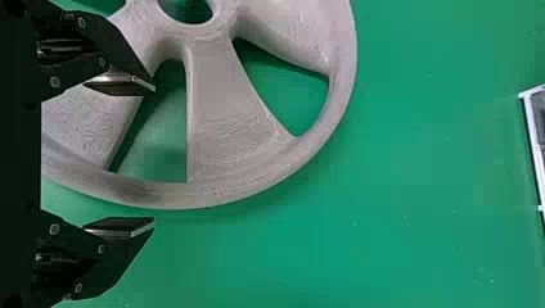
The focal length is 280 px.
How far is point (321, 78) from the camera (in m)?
0.269
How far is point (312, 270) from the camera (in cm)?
23.4
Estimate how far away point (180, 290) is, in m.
0.195
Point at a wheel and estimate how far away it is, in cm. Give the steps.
Position in the image: (247, 154)
Opposite edges: (199, 25), (199, 207)
Apparent span = 207 - 25 = 182 px
Physical span ≈ 12.7 cm
Depth = focal length × physical span / apparent span = 280 × 12.7 / 182 = 19.5 cm
